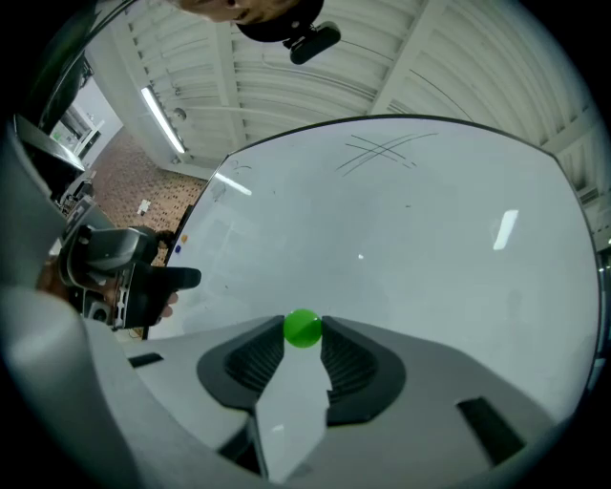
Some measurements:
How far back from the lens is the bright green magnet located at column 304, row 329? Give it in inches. 4.1 inches from the camera.
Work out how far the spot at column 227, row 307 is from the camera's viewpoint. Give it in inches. That's 8.7 inches.
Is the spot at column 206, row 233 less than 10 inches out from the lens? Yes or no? no
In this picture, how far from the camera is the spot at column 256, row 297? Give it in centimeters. That's 20.6 centimeters.
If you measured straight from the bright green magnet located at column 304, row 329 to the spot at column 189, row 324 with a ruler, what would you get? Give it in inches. My estimate is 12.5 inches.
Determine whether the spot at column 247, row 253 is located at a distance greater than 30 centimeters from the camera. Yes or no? no
